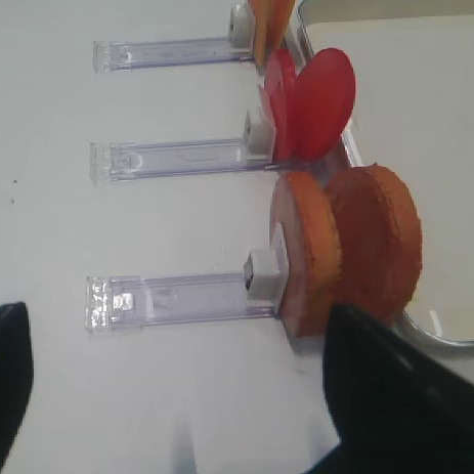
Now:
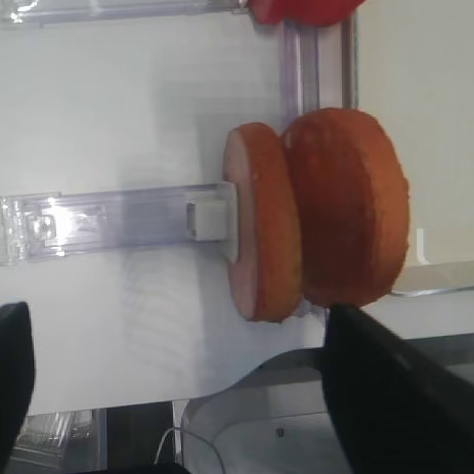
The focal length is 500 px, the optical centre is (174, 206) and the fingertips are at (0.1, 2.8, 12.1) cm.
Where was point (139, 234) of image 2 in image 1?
[205, 310]
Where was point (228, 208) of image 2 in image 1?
[278, 251]
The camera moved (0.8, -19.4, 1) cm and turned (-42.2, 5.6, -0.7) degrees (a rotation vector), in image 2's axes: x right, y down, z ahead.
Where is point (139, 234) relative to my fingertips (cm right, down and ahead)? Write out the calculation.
Match in image 1: (205, 310)
Lens distortion: small
Without the rotation = (205, 310) rotated by (42.2, -5.6, 0.7) degrees = (156, -88)
Parallax in y = -88 − 234 = -322 px
Pixels from centre = -88 − 206 = -294 px
Depth = (focal length × move down − pixels from centre × move ahead) ÷ parallax = (500 × (-19.4) − (-294) × 1) ÷ (-322) = (-9700 − (-294)) ÷ (-322) = -9406 ÷ (-322) = 29.2 cm
Right of the camera = (x − centre x) × depth ÷ focal length = (139 − 174) × 29.2 ÷ 500 = -2.0 cm
Down from the camera = (y − centre y) × depth ÷ focal length = (234 − 206) × 29.2 ÷ 500 = 1.6 cm
Offset = (right, down, depth) − fingertips = (-2.0, 1.6, 29.2) − (0.1, 2.8, 12.1) = (-2.1, -1.2, 17.1) cm
Between the fingers? no
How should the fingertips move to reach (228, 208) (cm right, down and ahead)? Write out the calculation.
Match in image 1: (278, 251)
Lens distortion: small
Without the rotation = (278, 251) rotated by (42.2, -5.6, 0.7) degrees = (246, -167)
Parallax in y = -167 − 208 = -375 px
Pixels from centre = -167 − 206 = -373 px
Depth = (focal length × move down − pixels from centre × move ahead) ÷ parallax = (500 × (-19.4) − (-373) × 1) ÷ (-375) = (-9700 − (-373)) ÷ (-375) = -9327 ÷ (-375) = 24.9 cm
Right of the camera = (x − centre x) × depth ÷ focal length = (228 − 174) × 24.9 ÷ 500 = 2.7 cm
Down from the camera = (y − centre y) × depth ÷ focal length = (208 − 206) × 24.9 ÷ 500 = 0.1 cm
Offset = (right, down, depth) − fingertips = (2.7, 0.1, 24.9) − (0.1, 2.8, 12.1) = (2.6, -2.7, 12.8) cm
Between the fingers? no
